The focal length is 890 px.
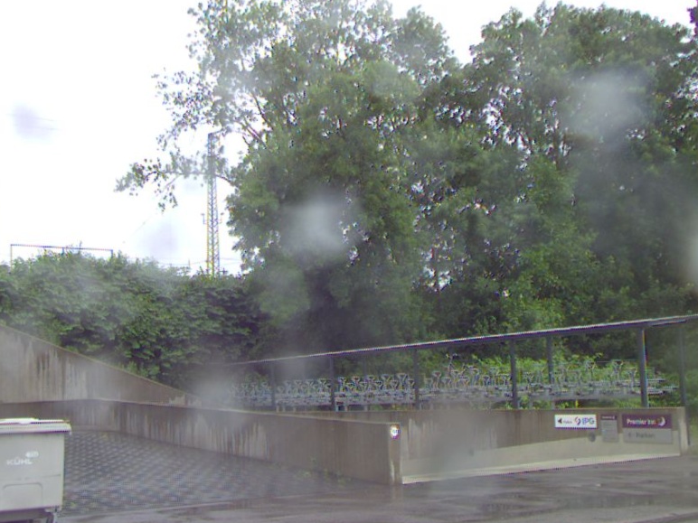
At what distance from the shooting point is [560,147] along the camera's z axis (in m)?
52.1

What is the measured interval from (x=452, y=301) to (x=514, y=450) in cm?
2297

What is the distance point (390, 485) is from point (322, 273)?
26989 millimetres

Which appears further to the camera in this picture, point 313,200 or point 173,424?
point 313,200

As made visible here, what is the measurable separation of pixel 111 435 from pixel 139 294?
1719 cm

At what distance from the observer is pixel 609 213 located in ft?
158

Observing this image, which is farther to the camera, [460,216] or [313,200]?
[460,216]

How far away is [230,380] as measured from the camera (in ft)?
143

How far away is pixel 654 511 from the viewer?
10.9 metres

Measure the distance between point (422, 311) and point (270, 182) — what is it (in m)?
10.0

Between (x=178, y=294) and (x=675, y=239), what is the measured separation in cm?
3156

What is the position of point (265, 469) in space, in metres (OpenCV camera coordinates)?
(-1.77, 4.17, 18.32)

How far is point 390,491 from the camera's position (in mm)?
15303

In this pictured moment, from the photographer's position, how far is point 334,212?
1544 inches

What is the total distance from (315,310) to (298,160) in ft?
23.7

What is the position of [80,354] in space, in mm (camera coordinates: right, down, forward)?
(-10981, 3630, 35175)

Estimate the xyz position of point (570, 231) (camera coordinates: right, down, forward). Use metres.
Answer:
(11.03, -1.38, 47.69)

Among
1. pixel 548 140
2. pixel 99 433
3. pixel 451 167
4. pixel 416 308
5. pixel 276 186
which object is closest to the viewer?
pixel 99 433

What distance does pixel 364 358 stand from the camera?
41.3 metres

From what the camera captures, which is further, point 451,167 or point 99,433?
point 451,167

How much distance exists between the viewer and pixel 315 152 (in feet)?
122

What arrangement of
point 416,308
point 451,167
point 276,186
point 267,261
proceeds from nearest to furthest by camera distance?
1. point 267,261
2. point 276,186
3. point 416,308
4. point 451,167

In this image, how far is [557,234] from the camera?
149 feet
